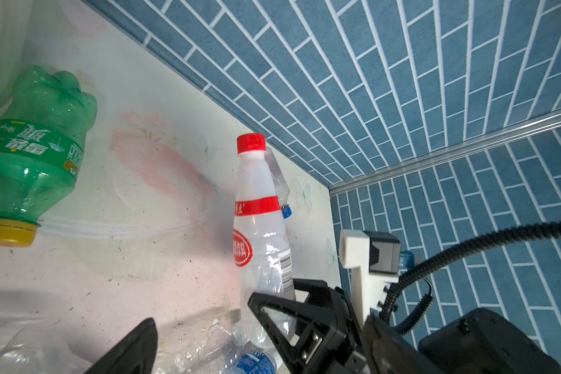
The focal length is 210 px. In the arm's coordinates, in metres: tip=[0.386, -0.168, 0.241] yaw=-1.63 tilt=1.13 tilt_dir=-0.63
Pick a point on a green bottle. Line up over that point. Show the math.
Green bottle: at (35, 152)
Spot straight below the gripper: (98, 312)
Offset right in the image: about -0.090 m
Offset up in the image: about 0.120 m
Image right, in the arm's axes = (cos(yaw), sin(yaw)) = (cos(-1.63), sin(-1.63)) = (-0.059, -0.998)
Image up, in the arm's axes = (-sin(yaw), cos(yaw)) = (0.998, -0.059)
Move = offset right * image right + offset up * image up = -0.090 * (-0.059, -0.998) + 0.120 * (0.998, -0.059) = (0.125, 0.083) m
New position = tip + move = (0.386, -0.168) + (0.125, 0.083) = (0.511, -0.085) m
Distance to move = sqrt(0.125^2 + 0.083^2) = 0.150 m
Lined up already (within 0.02 m)? 0.150 >= 0.02, so no
